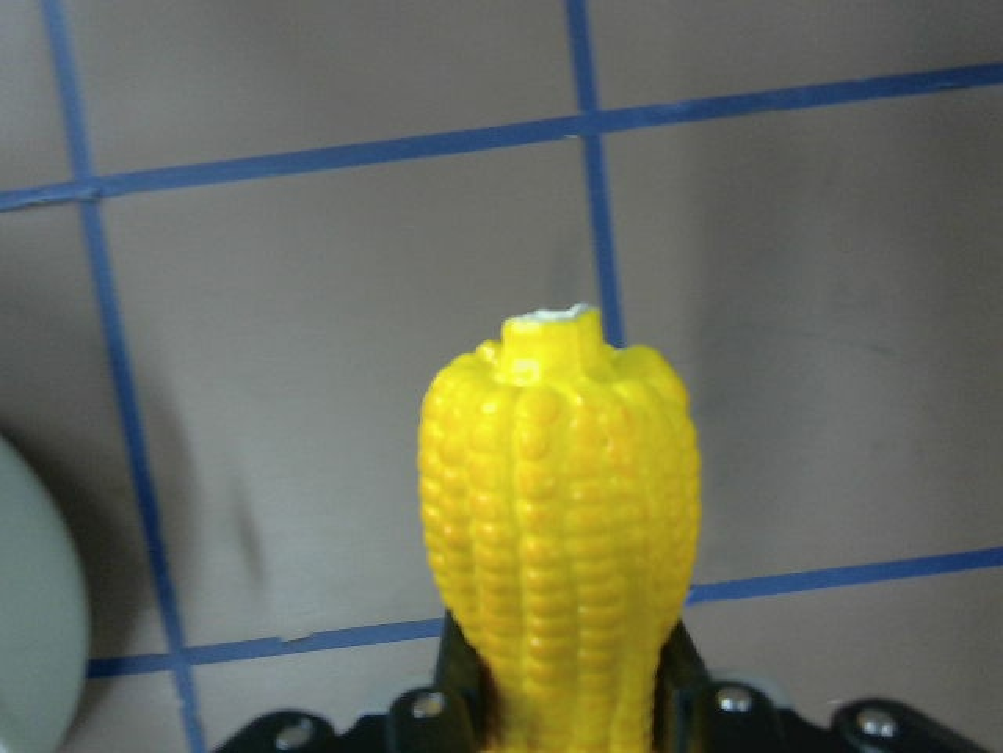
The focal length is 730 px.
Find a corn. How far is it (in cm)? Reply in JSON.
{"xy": [558, 461], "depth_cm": 11.0}
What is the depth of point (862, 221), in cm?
34.6
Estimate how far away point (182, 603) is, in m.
0.37
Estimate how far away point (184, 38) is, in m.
0.33
